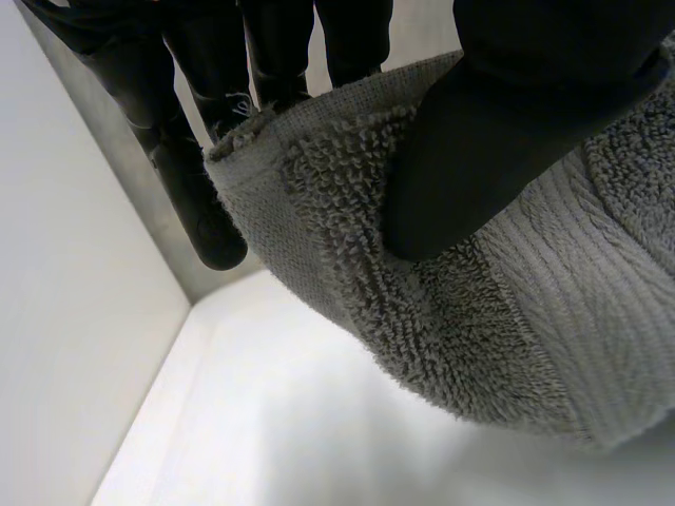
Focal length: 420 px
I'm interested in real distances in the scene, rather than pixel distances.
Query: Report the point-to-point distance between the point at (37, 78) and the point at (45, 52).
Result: 8.1 cm
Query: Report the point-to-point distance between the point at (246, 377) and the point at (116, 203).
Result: 36.6 cm
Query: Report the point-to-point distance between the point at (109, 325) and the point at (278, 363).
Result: 20.8 cm
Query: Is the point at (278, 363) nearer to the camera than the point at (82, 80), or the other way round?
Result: the point at (278, 363)
